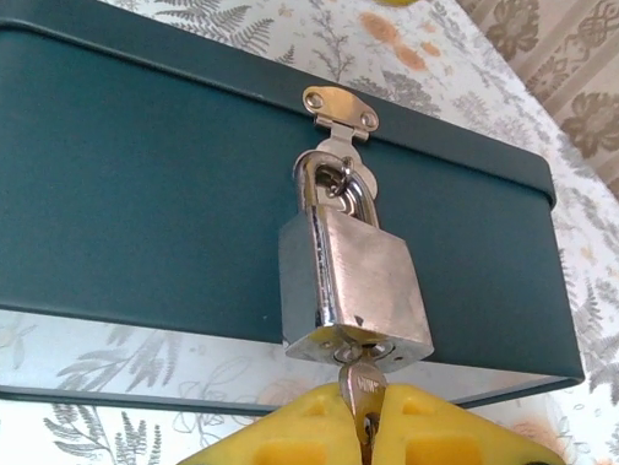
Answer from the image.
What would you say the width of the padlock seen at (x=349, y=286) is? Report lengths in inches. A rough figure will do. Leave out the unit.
1
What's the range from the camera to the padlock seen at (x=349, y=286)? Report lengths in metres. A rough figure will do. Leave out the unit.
0.08
